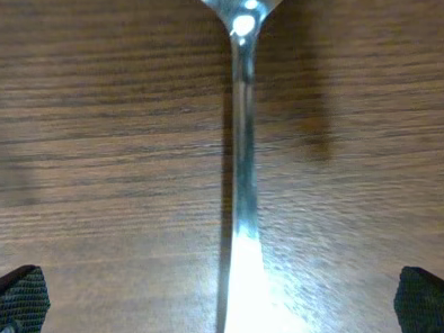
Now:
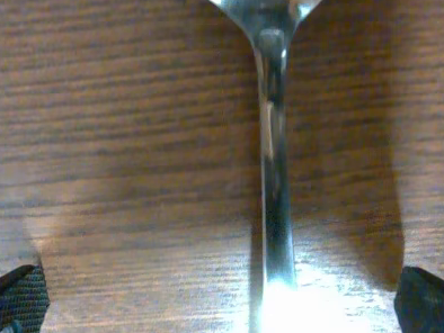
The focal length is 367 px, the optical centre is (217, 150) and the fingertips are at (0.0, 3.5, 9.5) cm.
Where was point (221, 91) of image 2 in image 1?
[202, 68]
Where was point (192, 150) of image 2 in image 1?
[177, 114]
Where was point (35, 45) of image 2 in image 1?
[49, 23]
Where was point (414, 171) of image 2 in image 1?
[349, 137]
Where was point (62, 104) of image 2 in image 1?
[72, 73]
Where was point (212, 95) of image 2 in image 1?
[195, 71]
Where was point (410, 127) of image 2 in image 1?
[346, 102]
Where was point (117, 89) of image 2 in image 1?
[118, 63]
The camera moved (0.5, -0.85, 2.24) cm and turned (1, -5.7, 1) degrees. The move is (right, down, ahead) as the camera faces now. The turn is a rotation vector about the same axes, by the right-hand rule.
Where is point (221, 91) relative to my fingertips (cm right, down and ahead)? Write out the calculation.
Same point in image 1: (202, 68)
Lens distortion: small
Corrected for the turn = (202, 68) rotated by (-1, 5.7, -1) degrees = (237, 75)
Parallax in x = 237 - 221 = 16 px
Pixels from centre = 237 - 217 = 20 px
Depth = (focal length × move right - pixels from centre × move ahead) / parallax = (367 × 0.5 - 20 × 2.24) / 16 = (183.5 - 44.8) / 16 = 138.7 / 16 = 8.7 cm
Right of the camera = (x - centre x) × depth / focal length = (221 - 217) × 8.7 / 367 = 0.1 cm
Down from the camera = (y - centre y) × depth / focal length = (91 - 150) × 8.7 / 367 = -1.4 cm
Offset = (right, down, depth) - fingertips = (0.1, -1.4, 8.7) - (0.0, 3.5, 9.5) = (0.1, -4.9, -0.8) cm
Would closing now pinch that exact spot? no
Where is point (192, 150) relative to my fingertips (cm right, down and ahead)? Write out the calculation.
Same point in image 1: (177, 114)
Lens distortion: small
Corrected for the turn = (177, 114) rotated by (-1, 5.7, -1) degrees = (213, 121)
Parallax in y = 121 - 150 = -29 px
Pixels from centre = 121 - 150 = -29 px
Depth = (focal length × move down - pixels from centre × move ahead) / parallax = (367 × (-0.85) - (-29) × 2.24) / (-29) = (-311.95 - (-64.96)) / (-29) = -246.99 / (-29) = 8.5 cm
Right of the camera = (x - centre x) × depth / focal length = (192 - 217) × 8.5 / 367 = -0.6 cm
Down from the camera = (y - centre y) × depth / focal length = (150 - 150) × 8.5 / 367 = 0.0 cm
Offset = (right, down, depth) - fingertips = (-0.6, 0.0, 8.5) - (0.0, 3.5, 9.5) = (-0.6, -3.5, -1.0) cm
Would closing now pinch that exact spot? no
